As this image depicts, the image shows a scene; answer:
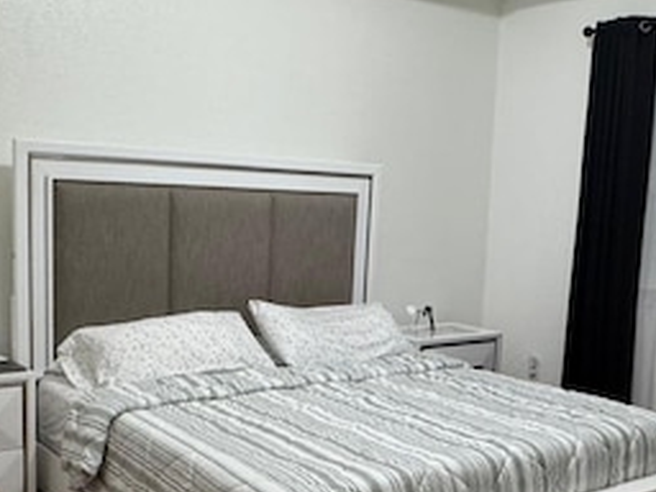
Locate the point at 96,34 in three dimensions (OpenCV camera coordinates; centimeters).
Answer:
(-91, -82, 373)

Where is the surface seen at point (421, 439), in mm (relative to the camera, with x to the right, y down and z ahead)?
(282, 584, 2723)

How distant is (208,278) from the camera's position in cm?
393

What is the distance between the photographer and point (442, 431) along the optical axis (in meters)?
2.82

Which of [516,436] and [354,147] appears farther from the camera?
[354,147]

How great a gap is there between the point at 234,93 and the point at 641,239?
6.54ft

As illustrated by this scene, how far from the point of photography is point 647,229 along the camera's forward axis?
432 centimetres

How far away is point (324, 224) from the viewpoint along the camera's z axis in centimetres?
429

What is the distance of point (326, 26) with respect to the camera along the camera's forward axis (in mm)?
4388

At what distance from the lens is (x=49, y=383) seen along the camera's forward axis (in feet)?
11.3

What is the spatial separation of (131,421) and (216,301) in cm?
115

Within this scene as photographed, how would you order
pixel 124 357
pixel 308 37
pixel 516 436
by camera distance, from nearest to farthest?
pixel 516 436 → pixel 124 357 → pixel 308 37

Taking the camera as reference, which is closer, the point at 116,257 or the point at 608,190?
the point at 116,257

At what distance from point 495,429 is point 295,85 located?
2.06 metres

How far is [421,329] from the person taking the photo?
4661mm

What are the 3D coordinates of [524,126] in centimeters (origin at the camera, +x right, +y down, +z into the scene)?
(105, -63, 493)

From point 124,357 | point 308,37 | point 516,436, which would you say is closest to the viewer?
point 516,436

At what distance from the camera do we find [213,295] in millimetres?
3952

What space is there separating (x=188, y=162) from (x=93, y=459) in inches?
56.3

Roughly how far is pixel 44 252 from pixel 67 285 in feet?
0.54

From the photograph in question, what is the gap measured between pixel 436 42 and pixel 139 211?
1.93 m

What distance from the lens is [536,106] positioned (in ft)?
16.0

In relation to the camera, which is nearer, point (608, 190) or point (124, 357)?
point (124, 357)
